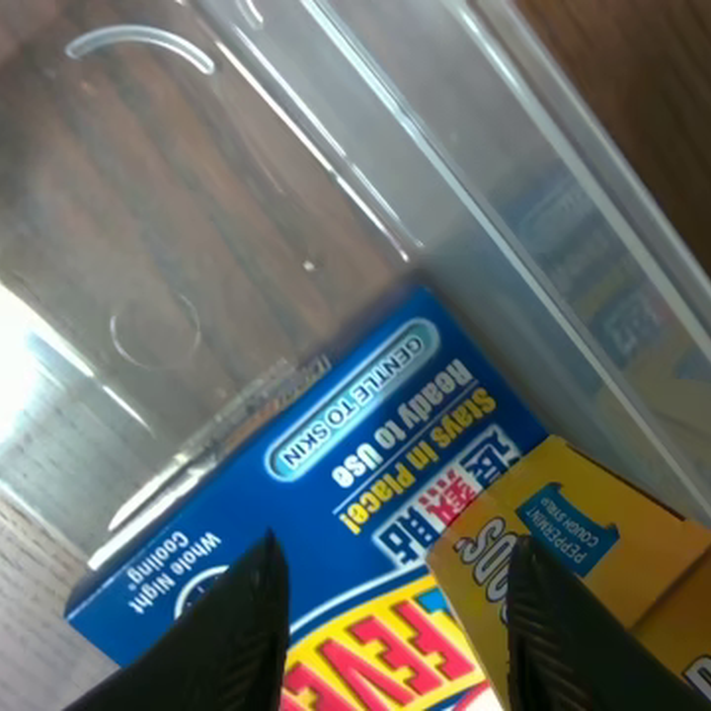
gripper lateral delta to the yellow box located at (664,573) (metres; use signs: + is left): -0.04
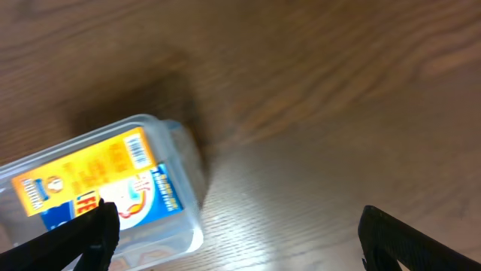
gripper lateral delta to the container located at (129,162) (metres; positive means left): 0.10
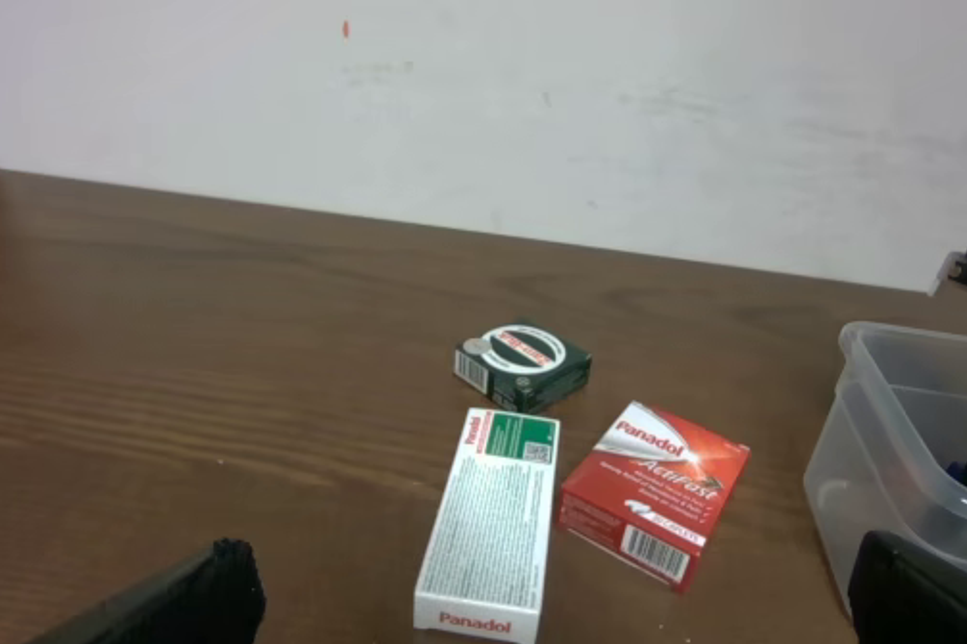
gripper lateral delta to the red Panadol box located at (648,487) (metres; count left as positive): -0.05
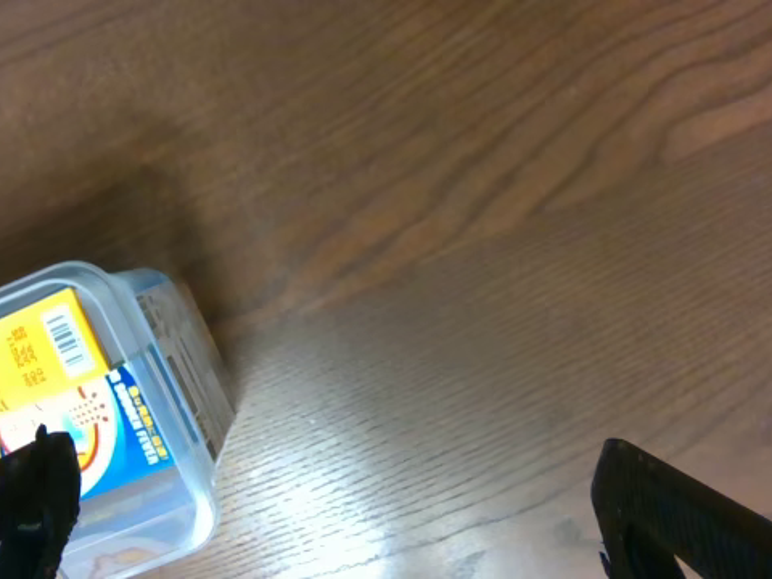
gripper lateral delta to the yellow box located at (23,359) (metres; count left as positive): 0.13
